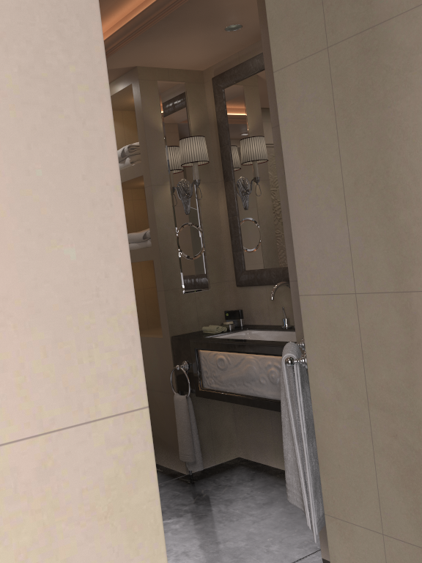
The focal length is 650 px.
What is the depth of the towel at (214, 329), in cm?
391.1
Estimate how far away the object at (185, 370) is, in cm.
382.3
